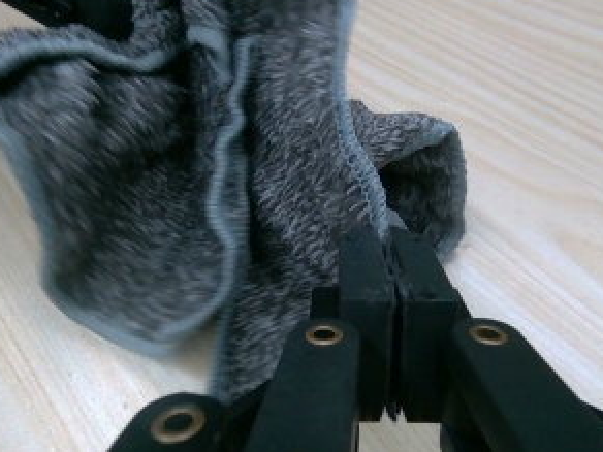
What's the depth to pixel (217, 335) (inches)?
It's about 5.5 in away.
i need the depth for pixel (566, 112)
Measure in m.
0.188 m from the camera.
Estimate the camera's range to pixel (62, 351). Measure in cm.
Looks like 15.8 cm.
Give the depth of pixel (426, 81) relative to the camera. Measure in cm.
Depth: 20.8 cm.
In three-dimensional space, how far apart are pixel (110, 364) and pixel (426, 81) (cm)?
Looks like 17.6 cm.
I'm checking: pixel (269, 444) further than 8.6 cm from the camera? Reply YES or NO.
NO
